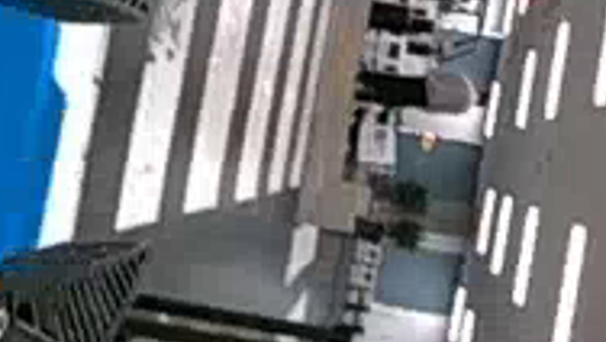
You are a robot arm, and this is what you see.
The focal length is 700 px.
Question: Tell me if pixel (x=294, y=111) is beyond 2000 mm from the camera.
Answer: Yes.

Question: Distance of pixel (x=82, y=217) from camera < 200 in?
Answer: Yes.

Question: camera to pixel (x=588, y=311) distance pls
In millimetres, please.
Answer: 5376 mm.

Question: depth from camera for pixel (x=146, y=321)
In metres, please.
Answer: 2.379 m.

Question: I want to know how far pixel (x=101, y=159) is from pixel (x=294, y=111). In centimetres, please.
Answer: 303.7 cm.

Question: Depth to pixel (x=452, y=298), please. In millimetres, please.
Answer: 11269 mm.

